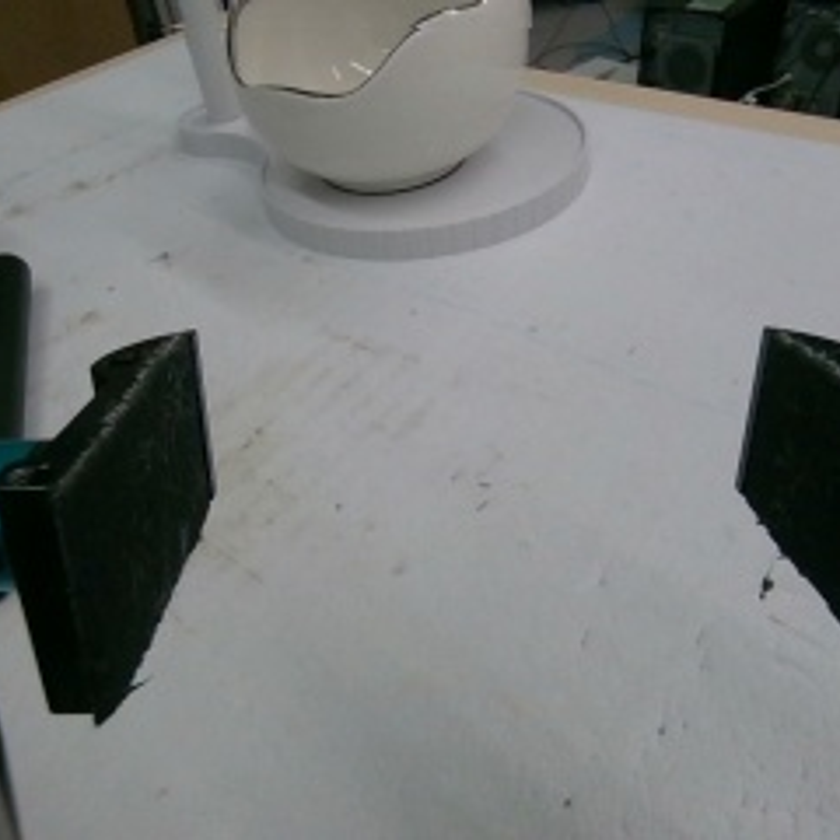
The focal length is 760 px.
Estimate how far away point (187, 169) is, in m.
0.437
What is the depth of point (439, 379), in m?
0.272
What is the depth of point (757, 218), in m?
0.322
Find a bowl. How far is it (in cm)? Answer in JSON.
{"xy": [376, 78], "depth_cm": 29.4}
